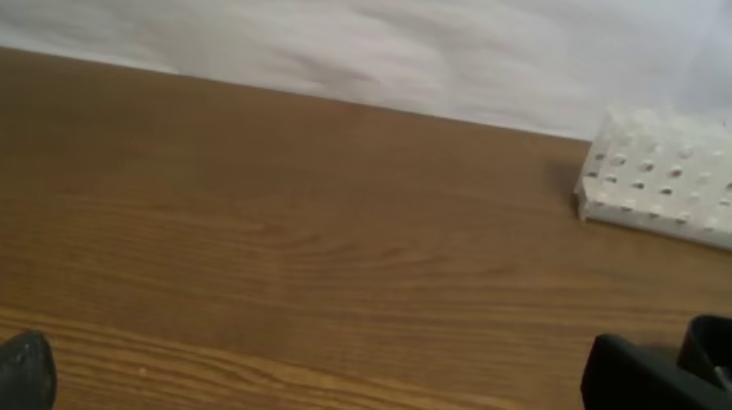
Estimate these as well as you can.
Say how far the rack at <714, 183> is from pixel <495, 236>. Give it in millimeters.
176 mm.
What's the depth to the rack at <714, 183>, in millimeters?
453 mm.
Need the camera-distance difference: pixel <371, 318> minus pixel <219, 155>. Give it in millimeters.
-134 mm.
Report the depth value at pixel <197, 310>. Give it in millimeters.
331 mm.
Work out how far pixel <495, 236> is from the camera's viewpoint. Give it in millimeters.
449 mm.
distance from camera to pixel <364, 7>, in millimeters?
572 mm.
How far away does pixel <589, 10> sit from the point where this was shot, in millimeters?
561 mm.
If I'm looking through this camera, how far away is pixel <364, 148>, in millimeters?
536 mm.
